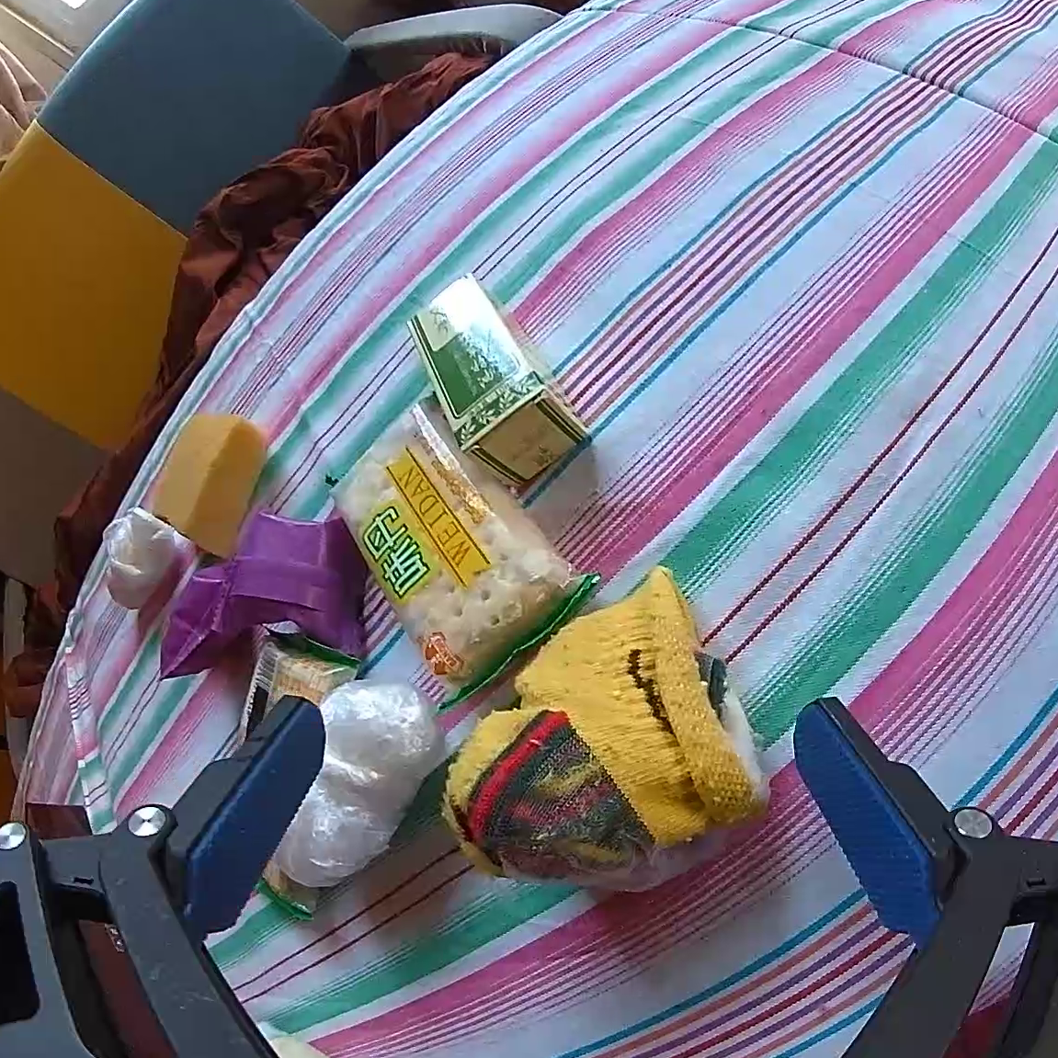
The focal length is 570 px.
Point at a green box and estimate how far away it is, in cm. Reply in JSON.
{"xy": [502, 403], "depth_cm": 15.9}
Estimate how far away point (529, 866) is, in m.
0.094
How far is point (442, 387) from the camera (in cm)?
17.3
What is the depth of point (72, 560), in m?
0.374
